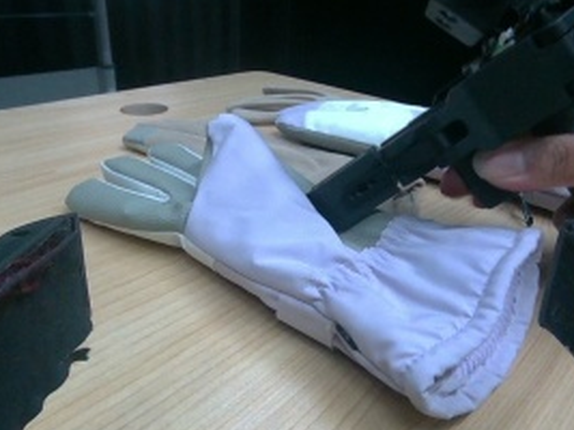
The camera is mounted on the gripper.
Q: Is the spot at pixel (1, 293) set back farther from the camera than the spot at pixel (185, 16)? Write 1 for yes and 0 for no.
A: 0
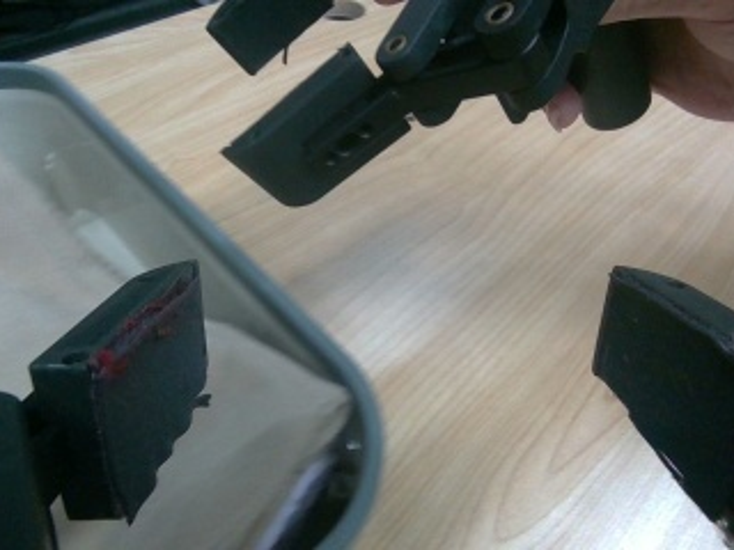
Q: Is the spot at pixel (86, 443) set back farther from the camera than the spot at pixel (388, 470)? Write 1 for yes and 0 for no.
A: 0
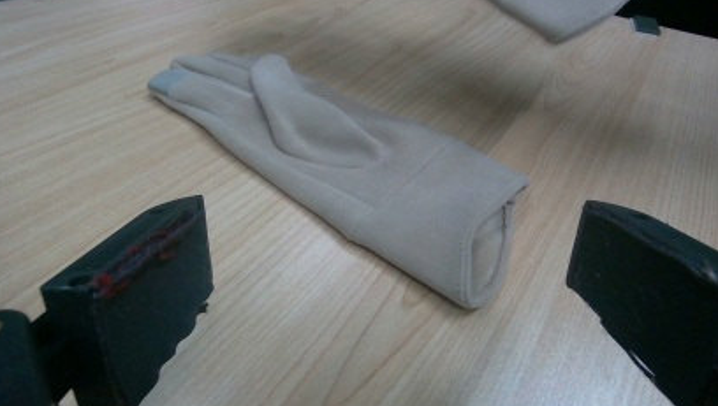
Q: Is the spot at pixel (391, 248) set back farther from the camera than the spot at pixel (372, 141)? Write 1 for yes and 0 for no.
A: 0
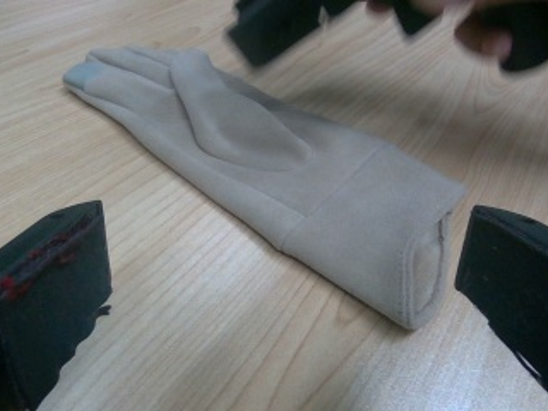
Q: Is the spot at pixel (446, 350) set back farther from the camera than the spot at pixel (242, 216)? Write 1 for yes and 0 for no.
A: 0
